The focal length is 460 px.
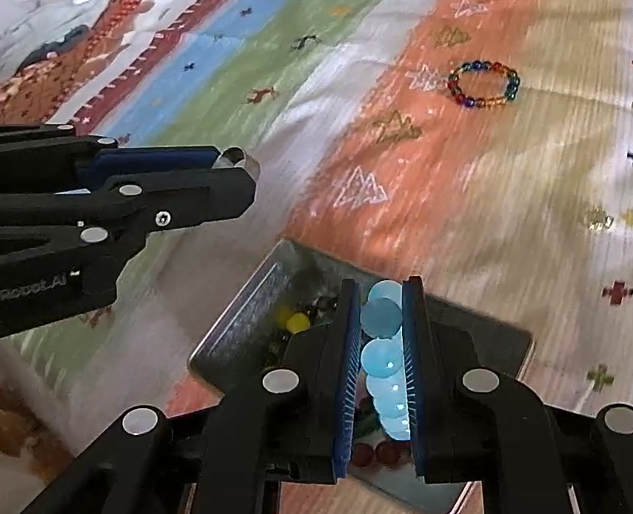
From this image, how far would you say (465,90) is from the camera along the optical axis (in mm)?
358

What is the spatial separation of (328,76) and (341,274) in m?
0.24

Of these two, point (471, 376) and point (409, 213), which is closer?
point (471, 376)

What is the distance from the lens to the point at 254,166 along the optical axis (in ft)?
0.55

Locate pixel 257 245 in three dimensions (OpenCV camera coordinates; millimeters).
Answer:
(-43, -7, 326)

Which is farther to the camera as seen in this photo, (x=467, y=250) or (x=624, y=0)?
(x=624, y=0)

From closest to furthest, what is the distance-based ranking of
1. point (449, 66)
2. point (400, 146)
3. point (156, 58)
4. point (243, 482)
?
point (243, 482) < point (400, 146) < point (449, 66) < point (156, 58)

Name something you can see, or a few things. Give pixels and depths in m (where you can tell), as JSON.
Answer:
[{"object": "pale blue beaded bracelet", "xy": [386, 369]}, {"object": "shallow metal tin", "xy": [242, 332], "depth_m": 0.243}]

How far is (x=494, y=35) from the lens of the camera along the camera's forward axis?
382 millimetres

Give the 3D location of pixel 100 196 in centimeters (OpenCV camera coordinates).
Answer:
(-6.1, -1.5, 11.7)

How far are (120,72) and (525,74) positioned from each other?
494 mm

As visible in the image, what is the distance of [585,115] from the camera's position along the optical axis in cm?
30.4

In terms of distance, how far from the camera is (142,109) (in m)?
0.47

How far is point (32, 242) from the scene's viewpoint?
0.304ft

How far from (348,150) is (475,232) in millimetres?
124

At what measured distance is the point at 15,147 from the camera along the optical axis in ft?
0.45

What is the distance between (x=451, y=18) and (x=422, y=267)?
0.29 meters

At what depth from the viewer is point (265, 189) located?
35.1cm
